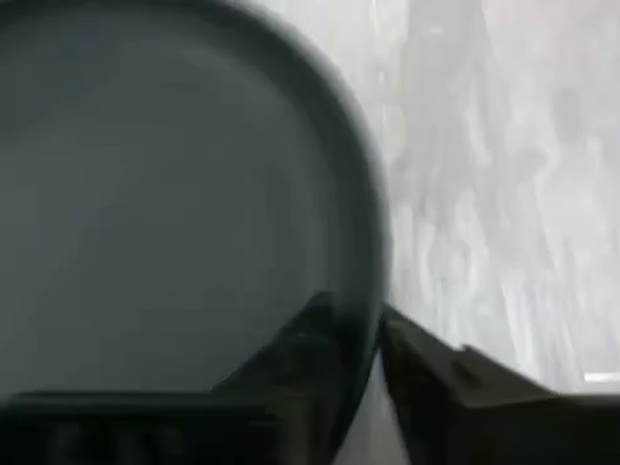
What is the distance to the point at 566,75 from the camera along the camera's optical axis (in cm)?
14.4

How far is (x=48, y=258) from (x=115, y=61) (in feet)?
0.266

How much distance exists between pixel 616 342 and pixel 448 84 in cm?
9.9

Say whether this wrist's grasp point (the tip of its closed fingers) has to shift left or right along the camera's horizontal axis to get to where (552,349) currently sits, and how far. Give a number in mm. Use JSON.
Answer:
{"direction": "right", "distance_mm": 52}

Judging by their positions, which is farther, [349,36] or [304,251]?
[349,36]

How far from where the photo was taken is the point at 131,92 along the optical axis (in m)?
0.160

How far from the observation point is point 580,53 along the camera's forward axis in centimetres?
14.7

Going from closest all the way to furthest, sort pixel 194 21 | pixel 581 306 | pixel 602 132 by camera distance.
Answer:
pixel 581 306 → pixel 602 132 → pixel 194 21

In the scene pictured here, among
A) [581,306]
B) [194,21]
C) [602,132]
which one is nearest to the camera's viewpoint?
[581,306]

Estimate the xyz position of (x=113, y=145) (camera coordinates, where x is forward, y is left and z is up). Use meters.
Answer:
(0.155, 0.073, 0.033)

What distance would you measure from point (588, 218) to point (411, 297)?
0.182ft

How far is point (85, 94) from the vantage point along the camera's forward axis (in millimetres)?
163

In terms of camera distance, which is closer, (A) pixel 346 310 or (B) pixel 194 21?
(A) pixel 346 310

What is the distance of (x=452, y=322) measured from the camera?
11.5 cm

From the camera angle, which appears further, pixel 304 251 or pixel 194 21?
pixel 194 21

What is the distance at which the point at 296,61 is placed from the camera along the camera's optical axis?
151mm

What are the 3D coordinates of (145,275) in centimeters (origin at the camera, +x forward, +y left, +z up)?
(13.7, 5.4, -1.4)

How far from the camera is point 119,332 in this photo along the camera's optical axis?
131mm

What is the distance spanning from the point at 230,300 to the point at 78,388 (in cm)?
5.3

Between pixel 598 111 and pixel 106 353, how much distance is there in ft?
0.570

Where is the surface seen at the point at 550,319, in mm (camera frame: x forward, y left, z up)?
(109, -63, -23)

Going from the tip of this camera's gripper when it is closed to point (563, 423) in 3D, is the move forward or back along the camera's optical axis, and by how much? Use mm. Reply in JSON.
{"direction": "back", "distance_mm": 73}

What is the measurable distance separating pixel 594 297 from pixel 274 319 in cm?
8.6

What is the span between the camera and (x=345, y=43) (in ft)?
0.578

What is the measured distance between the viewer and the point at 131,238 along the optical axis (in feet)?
0.470

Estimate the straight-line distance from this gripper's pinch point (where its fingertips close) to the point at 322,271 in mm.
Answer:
19

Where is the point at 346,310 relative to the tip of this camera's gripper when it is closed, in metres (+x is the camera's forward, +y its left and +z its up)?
(0.011, -0.001, -0.003)
